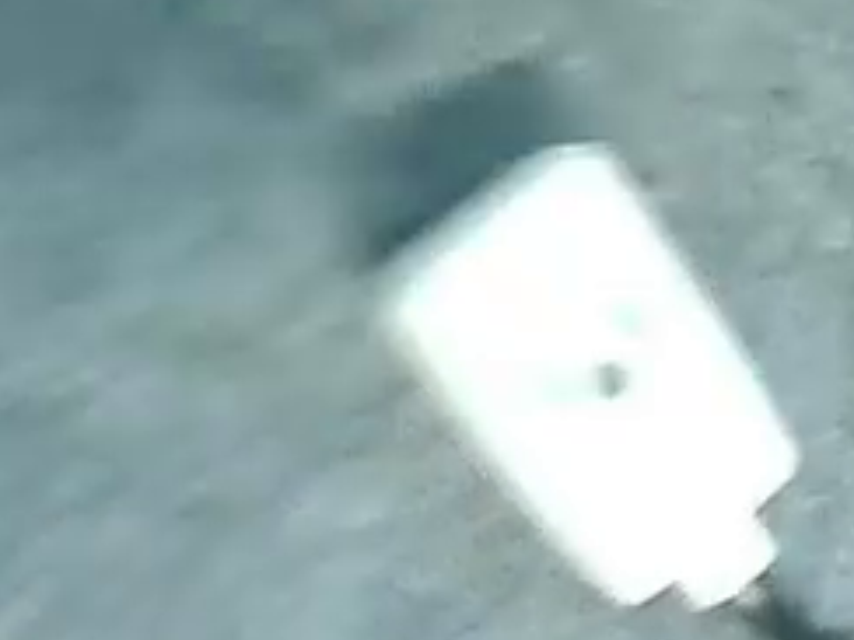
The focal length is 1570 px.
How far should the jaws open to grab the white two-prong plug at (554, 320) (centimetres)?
approx. 3.8 cm
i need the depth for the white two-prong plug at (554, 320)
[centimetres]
approx. 21.2 cm
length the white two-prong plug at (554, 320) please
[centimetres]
approx. 6.6 cm
